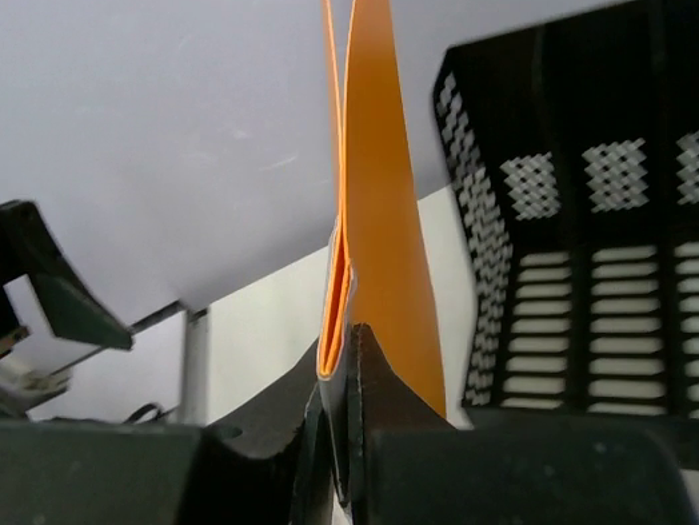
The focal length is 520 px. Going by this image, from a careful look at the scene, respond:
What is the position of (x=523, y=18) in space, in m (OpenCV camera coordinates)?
(0.226, -0.317, 0.673)

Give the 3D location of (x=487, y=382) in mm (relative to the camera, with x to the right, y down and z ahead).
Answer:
(138, 120, 513)

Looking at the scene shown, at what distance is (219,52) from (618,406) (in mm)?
584

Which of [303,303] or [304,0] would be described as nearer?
[304,0]

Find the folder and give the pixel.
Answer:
(378,189)

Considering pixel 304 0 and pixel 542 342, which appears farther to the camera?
pixel 304 0

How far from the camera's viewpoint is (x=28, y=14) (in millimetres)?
584

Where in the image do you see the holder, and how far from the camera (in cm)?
(638,242), 55.7 cm

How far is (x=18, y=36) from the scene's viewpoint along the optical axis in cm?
59.5

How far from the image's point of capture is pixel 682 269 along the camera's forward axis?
51.9 cm

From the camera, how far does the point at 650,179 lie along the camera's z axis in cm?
50.2

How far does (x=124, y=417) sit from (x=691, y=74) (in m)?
0.783

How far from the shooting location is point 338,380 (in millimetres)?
101

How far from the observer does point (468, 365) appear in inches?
19.22

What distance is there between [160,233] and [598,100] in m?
0.607

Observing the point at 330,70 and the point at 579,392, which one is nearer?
the point at 579,392

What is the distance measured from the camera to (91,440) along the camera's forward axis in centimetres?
3.4

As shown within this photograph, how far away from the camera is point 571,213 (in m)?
0.555

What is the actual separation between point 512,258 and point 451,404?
0.191 metres
